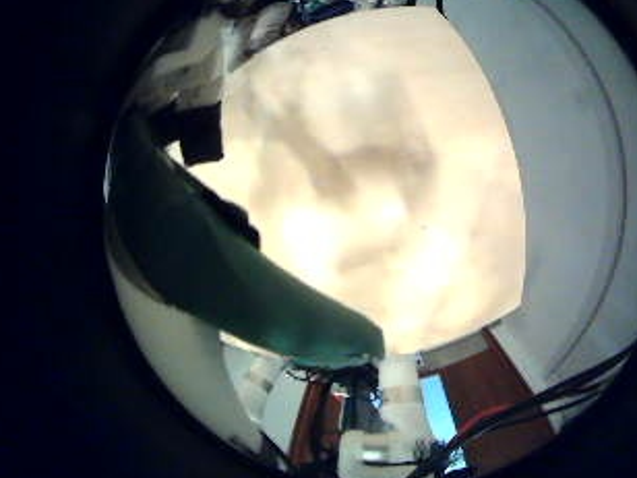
Query: How much distance separates the camera from the surface at column 497, row 212? (Unit: m) Leave out the unit.
Result: 0.134
Query: How much distance separates the camera from the surface at column 334, row 79? (Unit: m) Leave out the unit.
Result: 0.178
Query: How much distance separates the camera from the surface at column 290, row 104? (Unit: m) Leave out the unit.
Result: 0.220
Query: How much distance separates the camera from the surface at column 464, row 158? (Unit: m) Leave out the unit.
Result: 0.136
